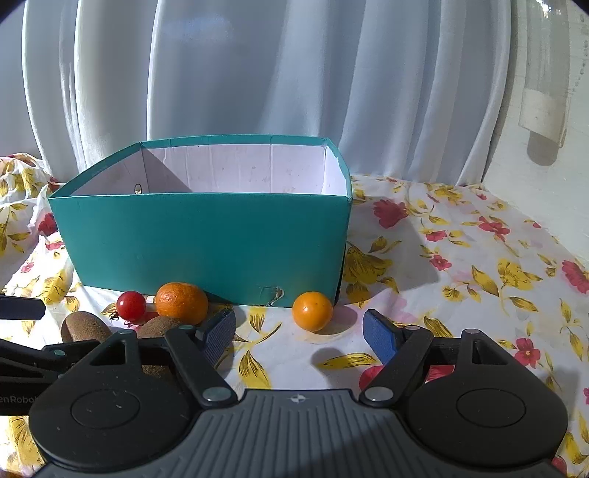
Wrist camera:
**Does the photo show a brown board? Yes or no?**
no

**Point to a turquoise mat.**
can't see any turquoise mat

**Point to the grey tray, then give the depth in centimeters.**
not in the image

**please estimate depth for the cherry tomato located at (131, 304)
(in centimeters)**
20.4 cm

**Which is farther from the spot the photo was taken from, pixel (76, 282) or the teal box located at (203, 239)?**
pixel (76, 282)

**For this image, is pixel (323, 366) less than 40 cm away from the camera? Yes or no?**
yes

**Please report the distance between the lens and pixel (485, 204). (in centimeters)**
47.6 cm

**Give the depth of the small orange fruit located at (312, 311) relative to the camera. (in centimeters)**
20.8 cm

